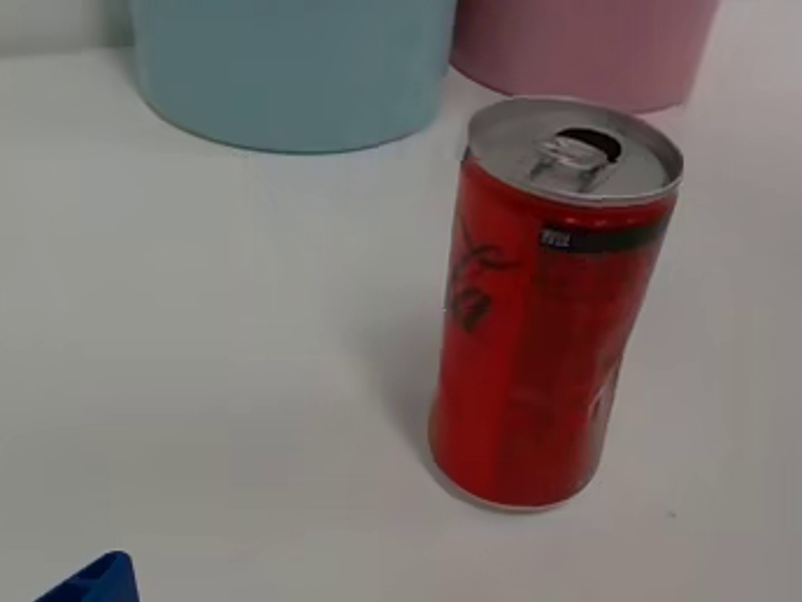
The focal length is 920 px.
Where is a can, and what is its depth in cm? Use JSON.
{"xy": [559, 233], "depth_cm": 20.0}
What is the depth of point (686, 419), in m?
0.30
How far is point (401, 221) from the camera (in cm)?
37.9
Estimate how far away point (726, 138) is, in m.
0.49
